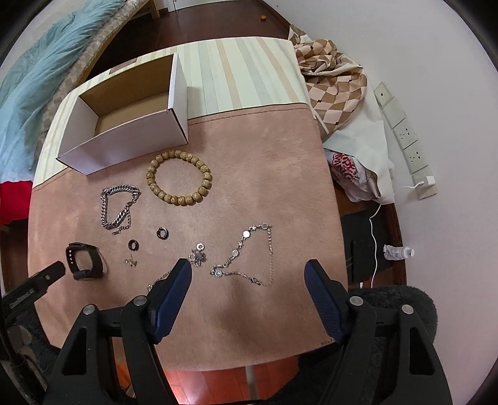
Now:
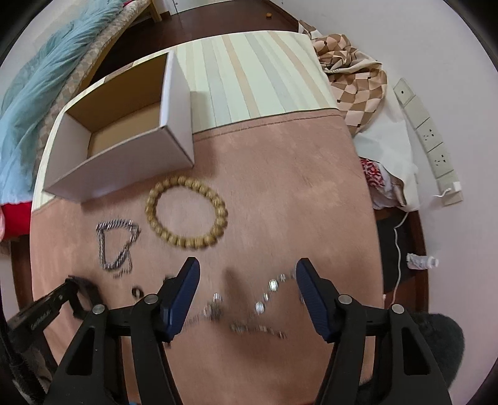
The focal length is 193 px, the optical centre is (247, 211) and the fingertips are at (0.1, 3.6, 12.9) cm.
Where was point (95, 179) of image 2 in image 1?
[102, 153]
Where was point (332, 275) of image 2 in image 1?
[295, 231]
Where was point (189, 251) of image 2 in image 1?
[180, 207]
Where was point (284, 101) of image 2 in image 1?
[262, 97]
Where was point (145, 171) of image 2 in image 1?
[148, 146]
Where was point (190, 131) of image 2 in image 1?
[185, 116]
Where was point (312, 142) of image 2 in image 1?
[281, 128]
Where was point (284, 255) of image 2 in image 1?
[255, 210]
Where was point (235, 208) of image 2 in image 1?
[218, 174]
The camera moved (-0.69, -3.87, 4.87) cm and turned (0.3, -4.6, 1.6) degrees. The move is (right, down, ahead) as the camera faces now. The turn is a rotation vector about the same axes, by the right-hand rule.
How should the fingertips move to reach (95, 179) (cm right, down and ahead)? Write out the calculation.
In image 1: (102, 153)
Lens distortion: too large to triangulate
Estimated depth ~ 14.7 cm
Right of the camera ~ -15.4 cm
Down from the camera ~ -3.3 cm
Offset = (right, down, depth) - fingertips = (-15.4, -3.3, 14.7) - (0.1, 3.6, 12.9) = (-15.5, -6.9, 1.8) cm
Between the fingers? no
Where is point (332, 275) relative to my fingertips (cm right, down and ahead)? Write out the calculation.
In image 1: (295, 231)
Lens distortion: too large to triangulate
Estimated depth ~ 15.8 cm
Right of the camera ~ 7.8 cm
Down from the camera ~ 5.8 cm
Offset = (right, down, depth) - fingertips = (7.8, 5.8, 15.8) - (0.1, 3.6, 12.9) = (7.7, 2.2, 2.9) cm
Between the fingers? no
